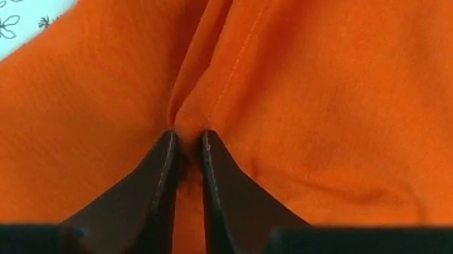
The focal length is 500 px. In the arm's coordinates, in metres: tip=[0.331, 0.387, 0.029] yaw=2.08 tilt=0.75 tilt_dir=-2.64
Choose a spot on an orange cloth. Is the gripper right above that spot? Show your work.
Orange cloth: at (366, 6)
Spot straight below the gripper: (188, 141)
Gap right in the image ≈ 0.051 m
Gap up in the image ≈ 0.040 m
Image right, in the arm's axes = (cos(yaw), sin(yaw)) = (cos(2.08), sin(2.08)) = (-0.487, 0.873)
Image up, in the arm's axes = (-sin(yaw), cos(yaw)) = (-0.873, -0.487)
Move = gap right × image right + gap up × image up = 0.051 × (-0.487, 0.873) + 0.040 × (-0.873, -0.487) = (-0.060, 0.025) m
Goal = tip + move = (0.331, 0.387) + (-0.060, 0.025) = (0.271, 0.412) m
Length of the move = √((-0.060)² + 0.025²) = 0.065 m
Lined up (within 0.02 m)? 0.065 ≥ 0.02, so no
